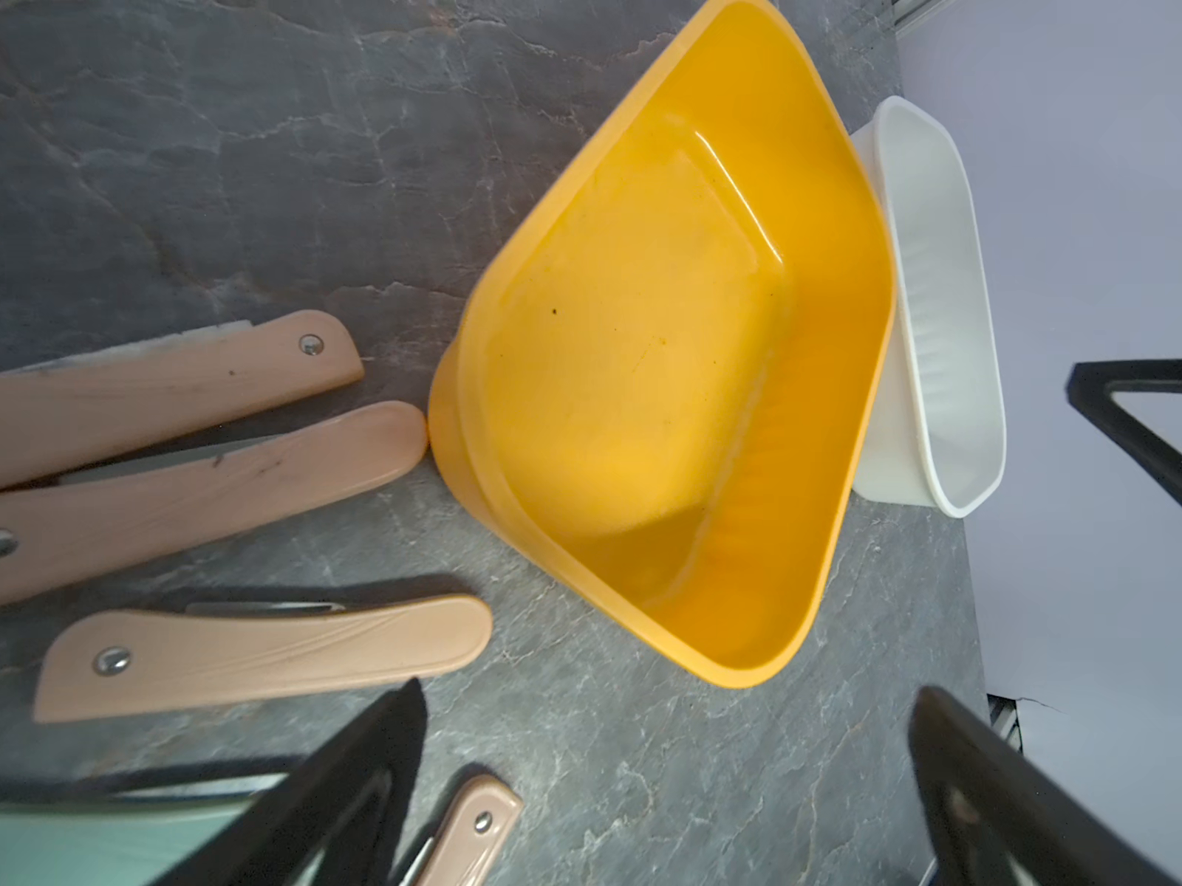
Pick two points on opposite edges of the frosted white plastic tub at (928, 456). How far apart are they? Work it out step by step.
True span ≈ 24.1 cm
Edges: (928, 114), (929, 505)
Span in pixels = √((929 − 928)² + (505 − 114)²) = 391 px
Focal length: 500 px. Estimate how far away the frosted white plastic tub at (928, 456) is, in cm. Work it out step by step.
Depth = focal length × true span ÷ span in pixels = 500 × 24.1 ÷ 391 = 30.8 cm
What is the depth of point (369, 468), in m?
0.149
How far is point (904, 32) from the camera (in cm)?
54.0
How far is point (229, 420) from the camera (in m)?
0.131
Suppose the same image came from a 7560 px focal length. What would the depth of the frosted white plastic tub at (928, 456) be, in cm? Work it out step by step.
Depth = focal length × true span ÷ span in pixels = 7560 × 24.1 ÷ 391 = 466.0 cm
